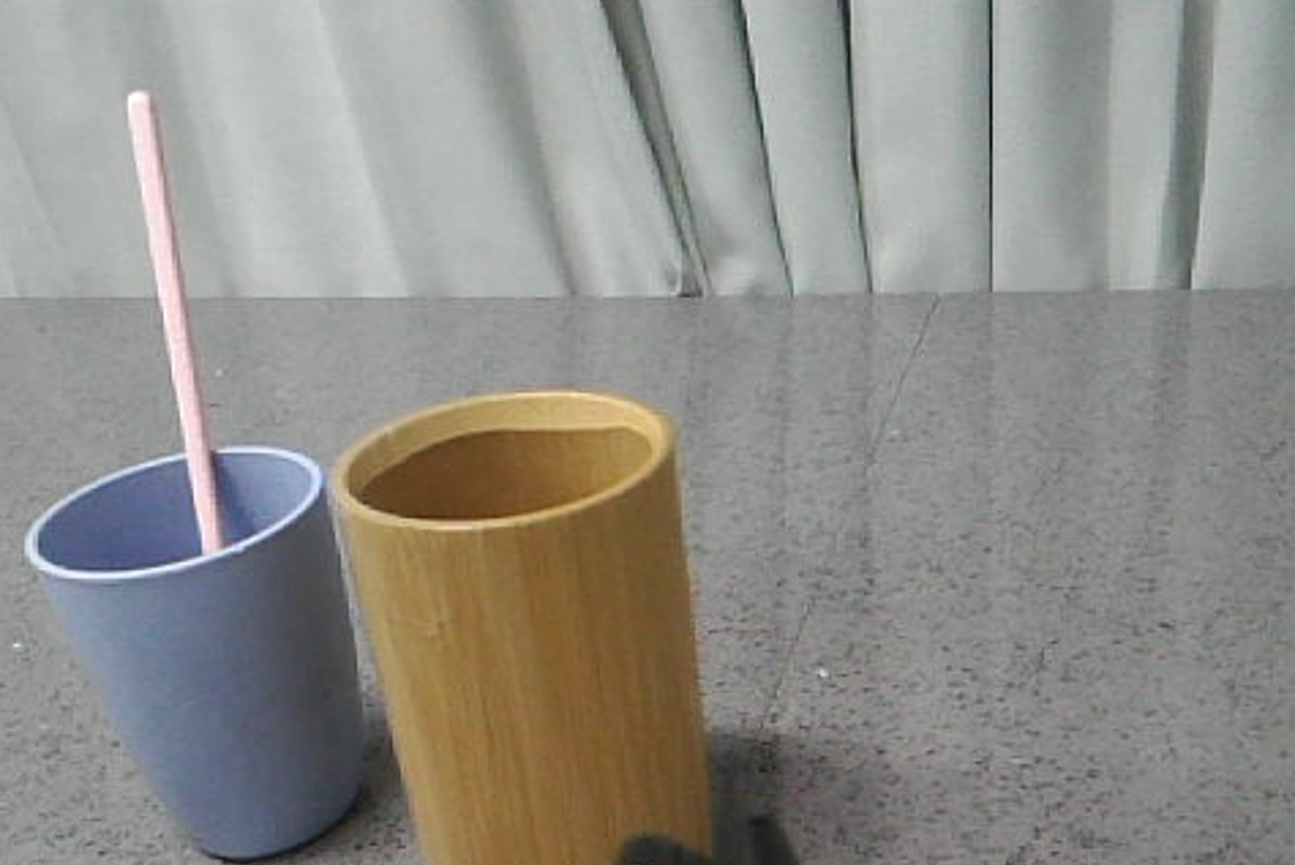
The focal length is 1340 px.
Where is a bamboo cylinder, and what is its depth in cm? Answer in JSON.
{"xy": [576, 582], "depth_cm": 30.6}
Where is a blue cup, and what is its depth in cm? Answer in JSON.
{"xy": [219, 658], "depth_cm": 35.6}
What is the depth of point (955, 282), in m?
0.786
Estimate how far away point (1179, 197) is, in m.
0.738
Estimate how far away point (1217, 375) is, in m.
0.639
